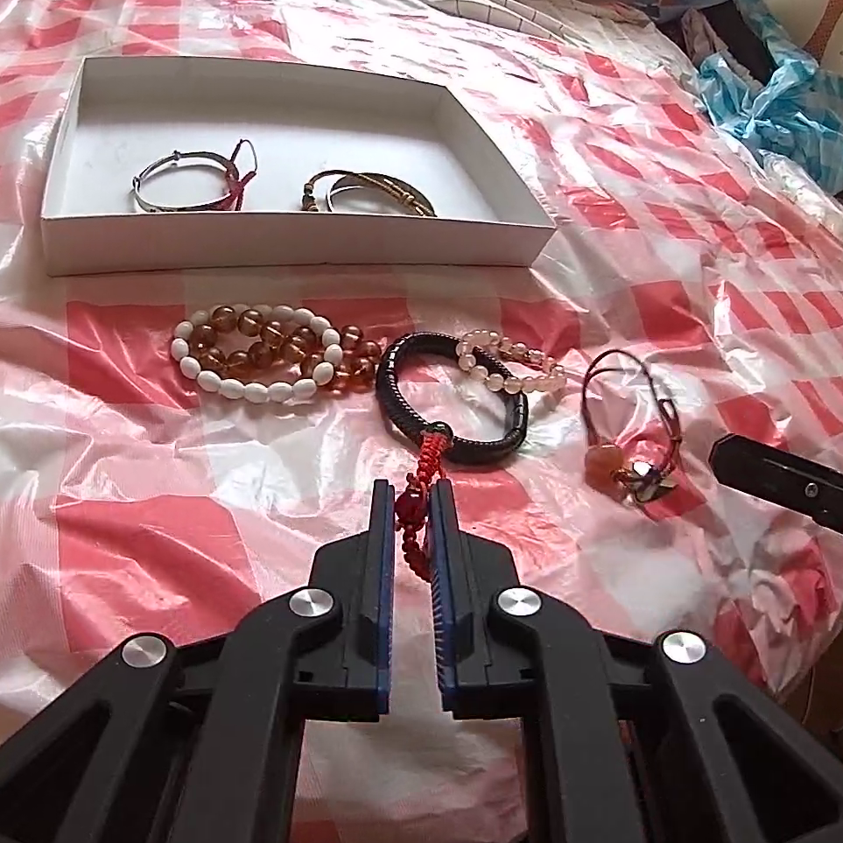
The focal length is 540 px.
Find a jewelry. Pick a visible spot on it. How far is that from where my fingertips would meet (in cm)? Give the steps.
Where the fingertips would meet: at (401, 501), depth ~ 13.1 cm
Jewelry: at (481, 341), depth ~ 27.8 cm
Forward = object depth - fingertip depth = 27.8 - 13.1 = 14.7 cm
Right of the fingertips ~ 4.2 cm
Down from the fingertips ~ -4.5 cm
Total distance = sqrt(forward**2 + right**2 + down**2) = sqrt(14.7**2 + 4.2**2 + (-4.5)**2) = 15.9 cm
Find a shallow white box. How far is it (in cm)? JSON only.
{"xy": [136, 108], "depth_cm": 30.8}
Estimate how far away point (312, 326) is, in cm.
23.8
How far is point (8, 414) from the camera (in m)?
0.152
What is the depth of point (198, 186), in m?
0.284
